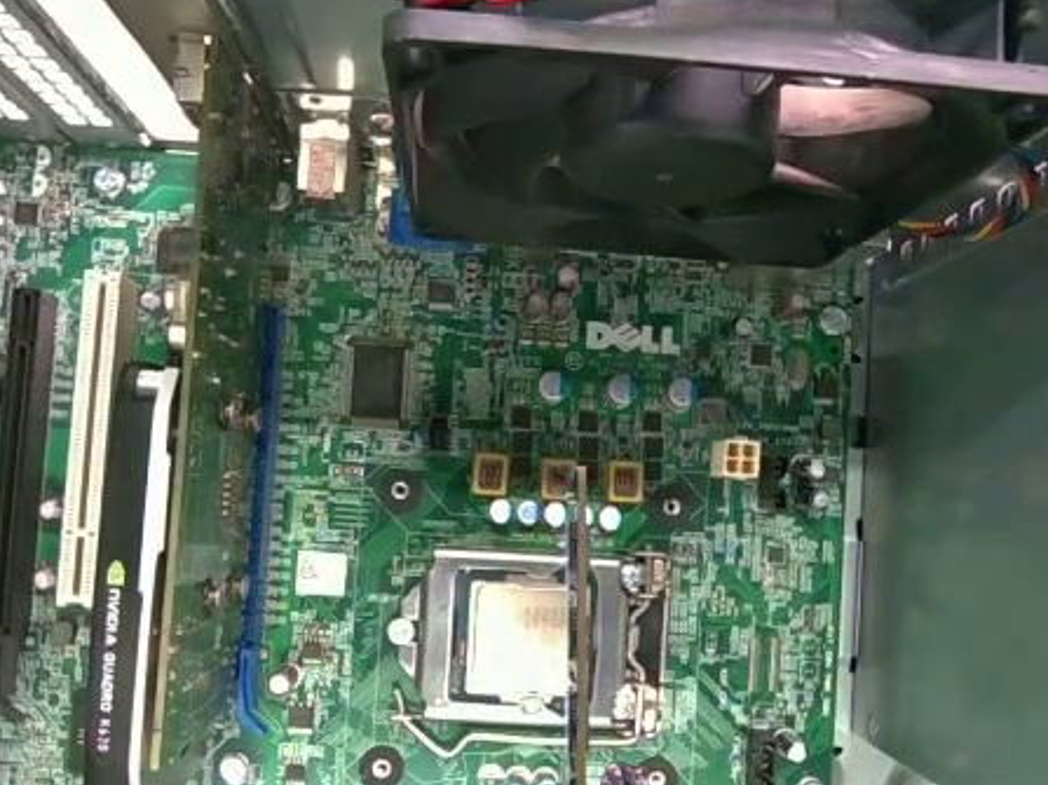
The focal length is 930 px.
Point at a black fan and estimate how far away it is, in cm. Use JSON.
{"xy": [552, 132], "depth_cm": 16.4}
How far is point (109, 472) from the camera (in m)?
0.181
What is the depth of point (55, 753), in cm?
24.4
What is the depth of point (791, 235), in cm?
19.9
